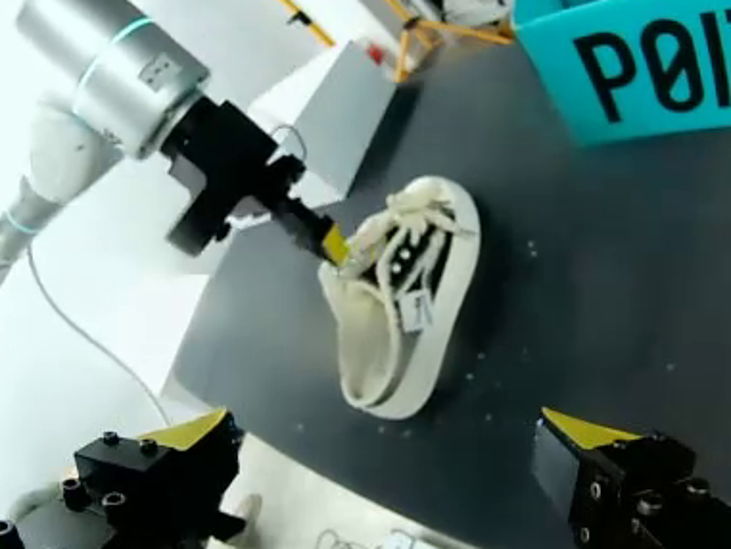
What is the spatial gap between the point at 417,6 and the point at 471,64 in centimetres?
205.8

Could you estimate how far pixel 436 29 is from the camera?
2.208 metres

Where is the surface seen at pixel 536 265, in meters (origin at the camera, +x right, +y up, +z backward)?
(0.155, 0.008, -0.347)

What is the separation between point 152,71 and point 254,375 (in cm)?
44.6

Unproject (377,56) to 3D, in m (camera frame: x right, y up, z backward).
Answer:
(0.057, 1.363, -2.291)

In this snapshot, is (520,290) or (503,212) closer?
(520,290)

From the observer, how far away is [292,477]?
145.2cm

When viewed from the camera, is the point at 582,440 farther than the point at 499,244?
No

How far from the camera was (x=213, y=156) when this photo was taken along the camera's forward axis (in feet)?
0.926

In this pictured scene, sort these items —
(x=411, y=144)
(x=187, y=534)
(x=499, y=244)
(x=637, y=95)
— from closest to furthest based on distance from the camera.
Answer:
(x=187, y=534)
(x=637, y=95)
(x=499, y=244)
(x=411, y=144)

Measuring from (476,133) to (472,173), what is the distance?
0.075 meters

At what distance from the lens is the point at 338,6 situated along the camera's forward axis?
2.007 meters

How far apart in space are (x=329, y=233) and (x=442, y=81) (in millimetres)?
442

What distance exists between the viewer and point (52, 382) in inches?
46.61

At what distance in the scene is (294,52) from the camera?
1.939m

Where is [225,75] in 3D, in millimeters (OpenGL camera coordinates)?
(-683, 949, -1709)

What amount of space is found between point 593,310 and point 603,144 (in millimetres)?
185

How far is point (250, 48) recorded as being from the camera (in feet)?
5.819

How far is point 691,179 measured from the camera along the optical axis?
26.5 centimetres

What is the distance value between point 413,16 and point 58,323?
2347 millimetres

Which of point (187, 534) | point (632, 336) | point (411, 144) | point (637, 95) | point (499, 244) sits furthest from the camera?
point (411, 144)

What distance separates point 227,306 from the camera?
0.762 meters
